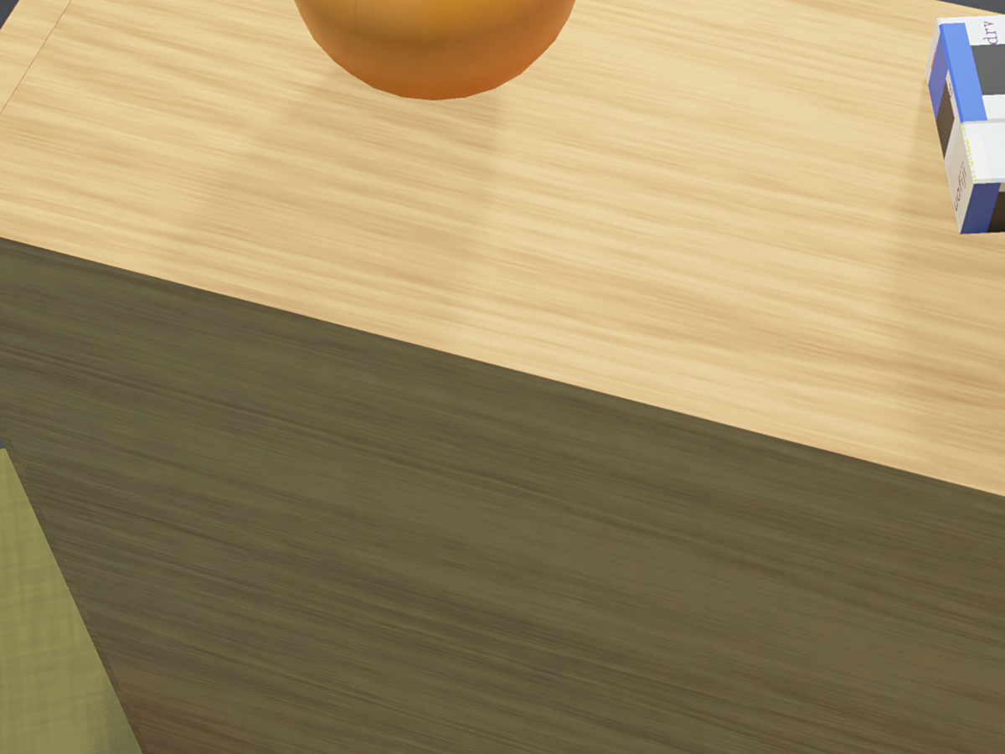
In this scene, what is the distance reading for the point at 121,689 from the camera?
0.809 metres

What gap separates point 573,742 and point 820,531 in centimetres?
20.4

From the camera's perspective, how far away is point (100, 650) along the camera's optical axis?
0.790 m

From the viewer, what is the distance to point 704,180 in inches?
21.53

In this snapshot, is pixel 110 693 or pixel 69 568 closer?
pixel 69 568

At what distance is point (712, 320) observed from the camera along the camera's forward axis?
52.0 centimetres

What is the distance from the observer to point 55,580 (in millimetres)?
969

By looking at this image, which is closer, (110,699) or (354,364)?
(354,364)

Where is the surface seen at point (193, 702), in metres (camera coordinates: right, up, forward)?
(-0.127, -0.134, 0.794)

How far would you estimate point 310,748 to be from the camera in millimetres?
794

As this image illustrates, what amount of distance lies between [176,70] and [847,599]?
25.1cm

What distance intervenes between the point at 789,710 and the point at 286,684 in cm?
21.4

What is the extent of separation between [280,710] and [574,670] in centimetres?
16.7

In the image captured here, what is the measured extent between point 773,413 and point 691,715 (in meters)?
0.181

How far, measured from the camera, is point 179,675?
774 millimetres

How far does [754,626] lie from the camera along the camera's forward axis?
585 millimetres

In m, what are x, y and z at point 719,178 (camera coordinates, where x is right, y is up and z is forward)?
(0.062, 0.056, 0.547)

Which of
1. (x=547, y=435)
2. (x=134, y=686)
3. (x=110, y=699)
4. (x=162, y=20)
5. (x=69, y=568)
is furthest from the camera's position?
(x=110, y=699)

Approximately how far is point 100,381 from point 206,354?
0.051 m

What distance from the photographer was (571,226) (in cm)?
53.9

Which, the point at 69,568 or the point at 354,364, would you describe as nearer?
the point at 354,364

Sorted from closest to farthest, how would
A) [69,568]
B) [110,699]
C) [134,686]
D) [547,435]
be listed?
[547,435] → [69,568] → [134,686] → [110,699]

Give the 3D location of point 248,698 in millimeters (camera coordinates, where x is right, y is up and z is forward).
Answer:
(-101, -128, 770)
